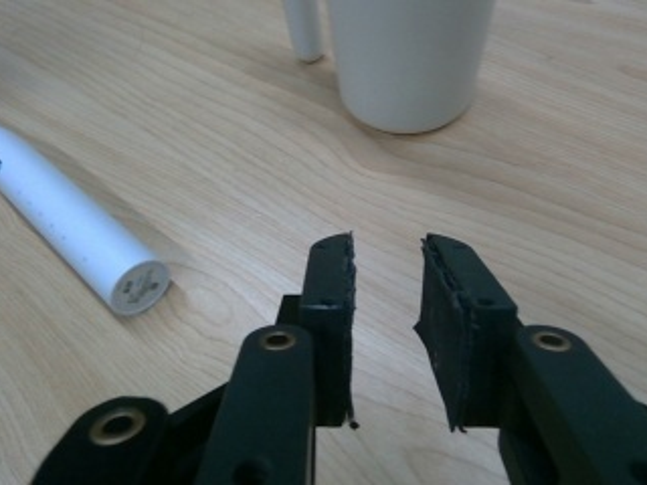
| the spot at [472, 314] depth (centimeters) | 7.4 |
| the spot at [599, 104] depth (centimeters) | 21.1 |
| the spot at [557, 162] depth (centimeters) | 19.5 |
| the spot at [61, 118] depth (centimeters) | 26.1 |
| the spot at [635, 310] depth (centimeters) | 15.3 |
| the spot at [605, 142] depth (centimeters) | 19.8 |
